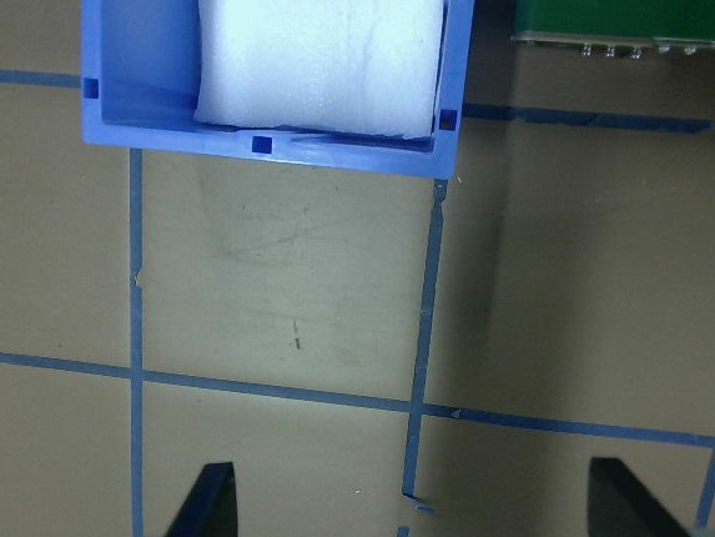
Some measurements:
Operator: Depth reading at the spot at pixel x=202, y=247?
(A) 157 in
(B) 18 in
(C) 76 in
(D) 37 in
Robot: (B)
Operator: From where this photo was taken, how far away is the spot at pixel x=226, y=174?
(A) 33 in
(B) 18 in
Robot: (B)
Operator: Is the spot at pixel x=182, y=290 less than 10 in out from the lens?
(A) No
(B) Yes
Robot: (A)
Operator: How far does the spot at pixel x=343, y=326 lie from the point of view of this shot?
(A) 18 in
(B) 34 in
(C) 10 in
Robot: (A)
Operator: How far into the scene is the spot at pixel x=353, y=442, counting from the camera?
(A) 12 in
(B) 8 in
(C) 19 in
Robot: (C)
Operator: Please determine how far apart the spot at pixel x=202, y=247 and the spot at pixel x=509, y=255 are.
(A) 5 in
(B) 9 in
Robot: (B)
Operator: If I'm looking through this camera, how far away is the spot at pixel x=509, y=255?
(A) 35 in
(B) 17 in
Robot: (B)
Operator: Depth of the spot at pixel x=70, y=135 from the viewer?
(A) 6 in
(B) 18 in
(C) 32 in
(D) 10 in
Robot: (B)
